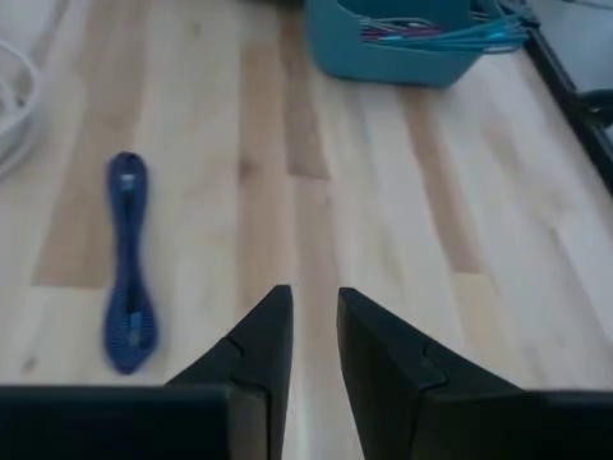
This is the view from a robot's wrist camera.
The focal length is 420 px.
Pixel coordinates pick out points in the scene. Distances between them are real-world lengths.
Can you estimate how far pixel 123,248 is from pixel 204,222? I'd say 6.2 cm.
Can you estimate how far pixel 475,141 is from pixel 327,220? I'd say 21.5 cm.
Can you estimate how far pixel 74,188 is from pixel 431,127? I'd say 34.6 cm.
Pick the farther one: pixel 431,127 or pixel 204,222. pixel 431,127
